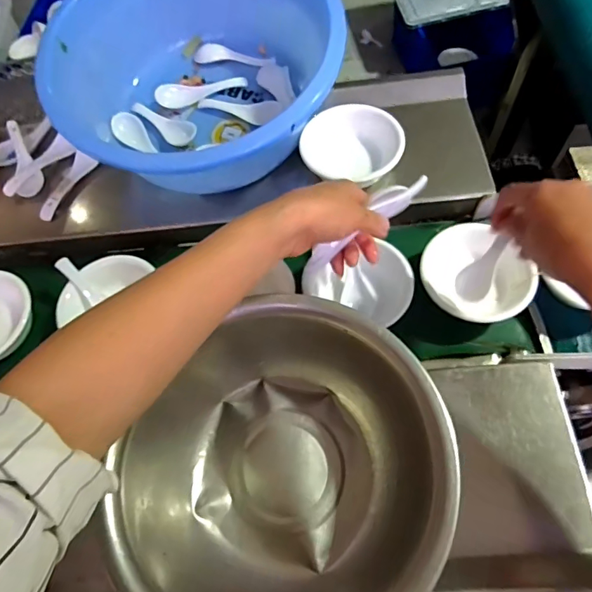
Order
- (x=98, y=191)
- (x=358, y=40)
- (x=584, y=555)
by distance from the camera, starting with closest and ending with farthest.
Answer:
(x=584, y=555) → (x=98, y=191) → (x=358, y=40)

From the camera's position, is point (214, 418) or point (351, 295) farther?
point (351, 295)

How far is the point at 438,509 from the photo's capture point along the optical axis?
12.10 inches

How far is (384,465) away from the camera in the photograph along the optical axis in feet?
1.254

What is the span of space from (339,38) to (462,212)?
243 millimetres

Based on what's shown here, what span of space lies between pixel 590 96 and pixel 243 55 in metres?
0.506

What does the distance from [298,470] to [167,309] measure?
0.659ft

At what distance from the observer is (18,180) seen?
0.581 meters

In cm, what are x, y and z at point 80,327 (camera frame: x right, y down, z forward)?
(-13.0, 1.9, 27.8)

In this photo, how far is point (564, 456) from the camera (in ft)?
1.304

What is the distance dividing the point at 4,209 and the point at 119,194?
0.146 metres

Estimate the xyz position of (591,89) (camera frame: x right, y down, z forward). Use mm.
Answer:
(432, -302, 676)

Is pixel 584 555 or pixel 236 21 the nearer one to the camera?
pixel 584 555

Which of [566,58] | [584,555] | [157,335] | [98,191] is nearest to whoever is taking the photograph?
[157,335]

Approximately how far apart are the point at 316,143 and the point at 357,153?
0.165ft

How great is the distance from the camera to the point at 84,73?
1.850ft

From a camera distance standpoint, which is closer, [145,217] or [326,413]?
[326,413]

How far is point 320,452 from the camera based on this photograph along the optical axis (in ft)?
1.334

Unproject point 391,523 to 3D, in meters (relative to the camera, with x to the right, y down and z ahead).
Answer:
(0.072, 0.172, 0.345)

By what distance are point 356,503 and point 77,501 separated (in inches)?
9.13

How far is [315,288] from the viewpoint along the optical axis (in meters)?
0.502

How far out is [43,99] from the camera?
1.581 ft

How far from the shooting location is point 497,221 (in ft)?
1.309
